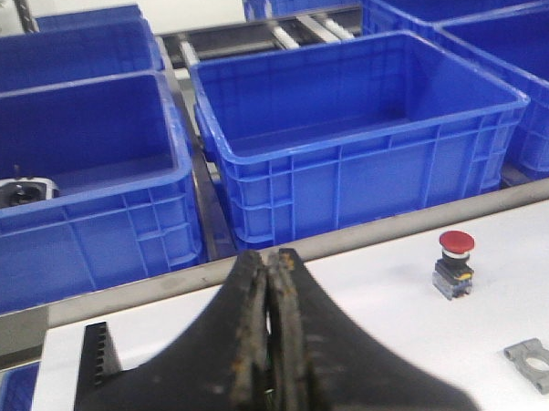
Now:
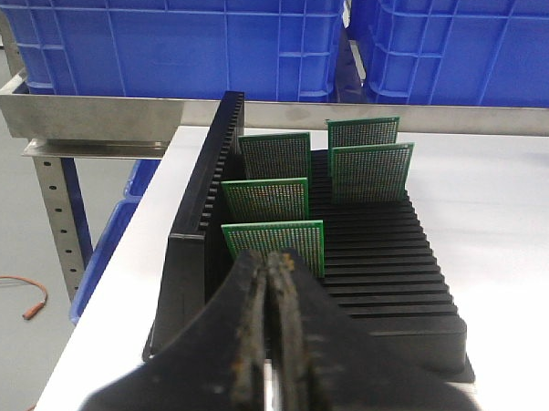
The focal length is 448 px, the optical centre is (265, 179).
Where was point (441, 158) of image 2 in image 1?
hidden
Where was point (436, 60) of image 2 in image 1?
[288, 206]
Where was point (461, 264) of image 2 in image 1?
out of view
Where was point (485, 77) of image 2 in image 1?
[335, 206]
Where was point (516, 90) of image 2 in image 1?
[364, 208]
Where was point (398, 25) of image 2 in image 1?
[246, 188]
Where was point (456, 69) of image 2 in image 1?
[308, 207]
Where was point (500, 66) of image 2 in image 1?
[344, 195]
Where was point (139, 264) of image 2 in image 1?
out of view
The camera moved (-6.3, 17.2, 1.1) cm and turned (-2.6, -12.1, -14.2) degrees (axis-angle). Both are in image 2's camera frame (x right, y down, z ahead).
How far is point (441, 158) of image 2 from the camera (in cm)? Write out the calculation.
Match in image 1: hidden, so can't triangulate
Estimated depth ≈ 53.7 cm
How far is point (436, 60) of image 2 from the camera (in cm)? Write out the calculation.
Match in image 1: (288, 206)
Lens distortion: small
Corrected for the turn = (288, 206) rotated by (2.6, 12.1, 14.2) degrees = (379, 203)
Shift in y = 203 − 60 = 143 px
Pixels from centre = 203 − 179 = 24 px
Depth = (focal length × move down − pixels from centre × move ahead) ÷ shift = (448 × 17.2 − 24 × 1.1) ÷ 143 = (7705.6 − 26.4) ÷ 143 = 7679.2 ÷ 143 = 53.7 cm
